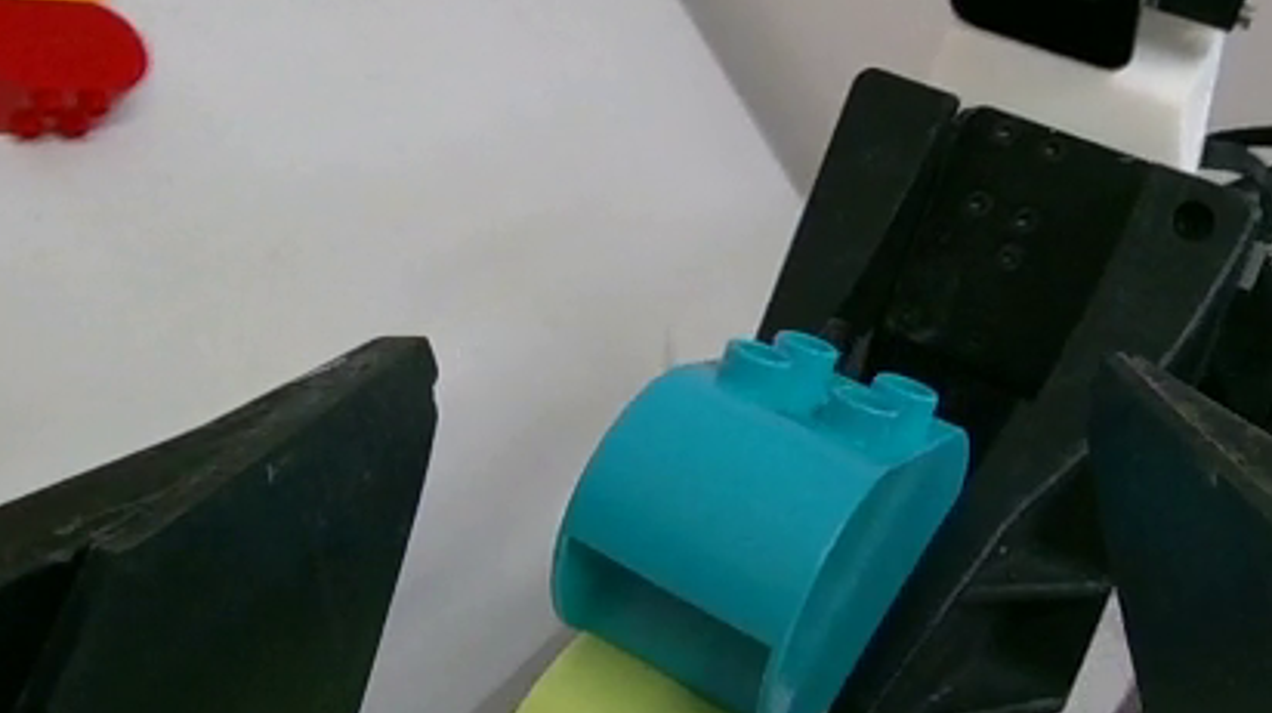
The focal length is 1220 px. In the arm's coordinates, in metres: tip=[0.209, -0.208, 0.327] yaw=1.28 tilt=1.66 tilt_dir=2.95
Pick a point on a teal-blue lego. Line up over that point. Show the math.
Teal-blue lego: pixel (757, 507)
Going straight down, the gripper lands at: (732, 387)
Offset right in the image ≈ 0.003 m
Offset up in the image ≈ -0.017 m
Image right, in the arm's axes = (cos(yaw), sin(yaw)) = (cos(1.28), sin(1.28)) = (0.287, 0.958)
Image up, in the arm's axes = (-sin(yaw), cos(yaw)) = (-0.958, 0.287)
Move = offset right × image right + offset up × image up = 0.003 × (0.287, 0.958) + (-0.017) × (-0.958, 0.287) = (0.017, -0.002) m
Goal = tip + move = (0.209, -0.208) + (0.017, -0.002) = (0.226, -0.210) m
Length of the move = √(0.017² + (-0.002)²) = 0.017 m
Lined up already (within 0.02 m)? 0.017 < 0.02, so yes
